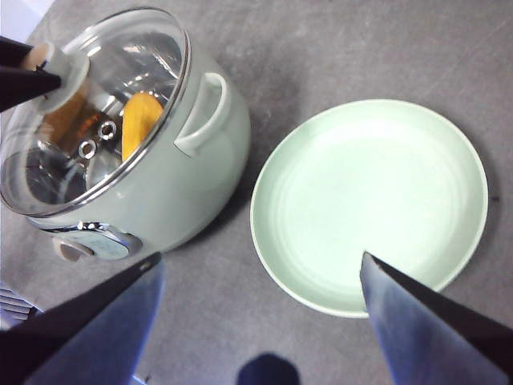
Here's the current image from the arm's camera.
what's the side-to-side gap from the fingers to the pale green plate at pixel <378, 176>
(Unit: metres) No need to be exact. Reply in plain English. Centering the tool tip on the pale green plate at pixel <378, 176> calls for a sideways translation of 0.11 m right.
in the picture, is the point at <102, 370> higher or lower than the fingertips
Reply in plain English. The point at <102, 370> is lower in the picture.
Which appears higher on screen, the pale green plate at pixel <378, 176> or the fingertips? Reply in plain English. The pale green plate at pixel <378, 176> is higher in the picture.
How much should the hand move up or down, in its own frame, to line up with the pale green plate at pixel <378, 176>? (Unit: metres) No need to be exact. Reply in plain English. For the arm to point straight at the pale green plate at pixel <378, 176>, its up/down shift in the end effector's frame is 0.04 m down.
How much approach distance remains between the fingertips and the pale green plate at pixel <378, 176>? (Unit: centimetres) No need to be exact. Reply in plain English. In the pointing direction, the distance still to close between the jaws and the pale green plate at pixel <378, 176> is 20 cm.
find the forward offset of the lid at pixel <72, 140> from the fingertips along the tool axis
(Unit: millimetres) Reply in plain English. Ignoring sideways offset, the lid at pixel <72, 140> is ahead of the fingertips along the approach axis by 285 mm.
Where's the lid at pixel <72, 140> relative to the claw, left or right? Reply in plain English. The lid at pixel <72, 140> is positioned to the gripper's left.
